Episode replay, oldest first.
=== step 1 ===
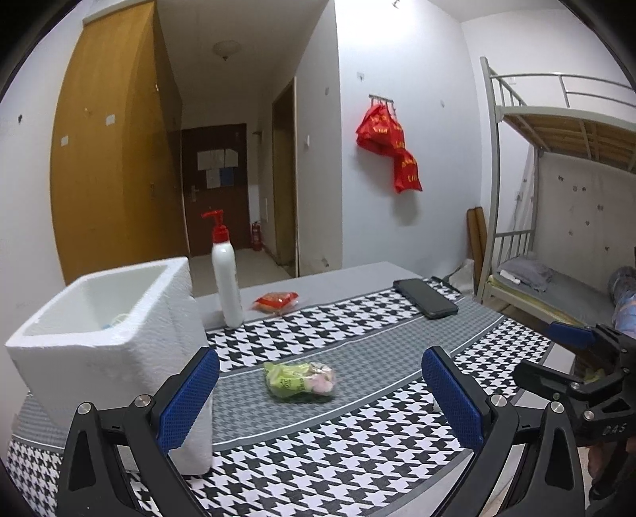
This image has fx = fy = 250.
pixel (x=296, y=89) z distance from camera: 172cm
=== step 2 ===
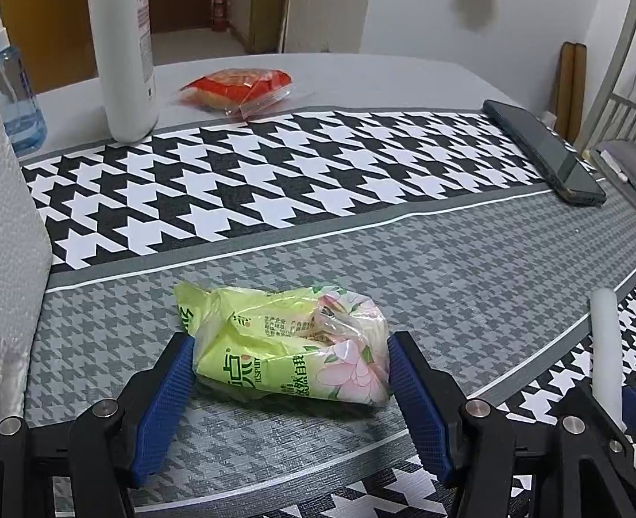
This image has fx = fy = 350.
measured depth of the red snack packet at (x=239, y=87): 24cm
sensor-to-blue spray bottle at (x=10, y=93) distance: 17cm
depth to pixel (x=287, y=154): 23cm
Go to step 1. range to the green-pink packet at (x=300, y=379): 25cm
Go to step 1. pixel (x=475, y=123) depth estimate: 168cm
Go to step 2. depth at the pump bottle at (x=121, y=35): 16cm
